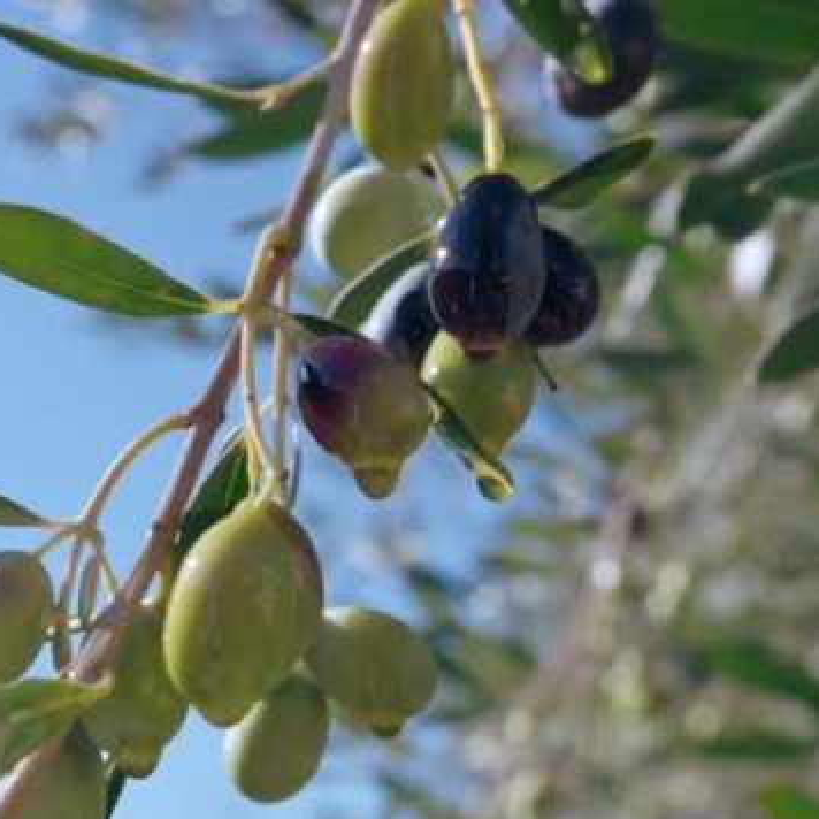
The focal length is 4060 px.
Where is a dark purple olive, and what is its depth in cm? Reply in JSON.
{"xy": [488, 265], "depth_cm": 42.1}
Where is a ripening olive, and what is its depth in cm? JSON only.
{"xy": [242, 610], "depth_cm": 39.2}
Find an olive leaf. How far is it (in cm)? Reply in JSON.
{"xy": [109, 65], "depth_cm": 47.7}
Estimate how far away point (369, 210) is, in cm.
48.0
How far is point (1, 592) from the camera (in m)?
0.41
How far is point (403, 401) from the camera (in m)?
0.42
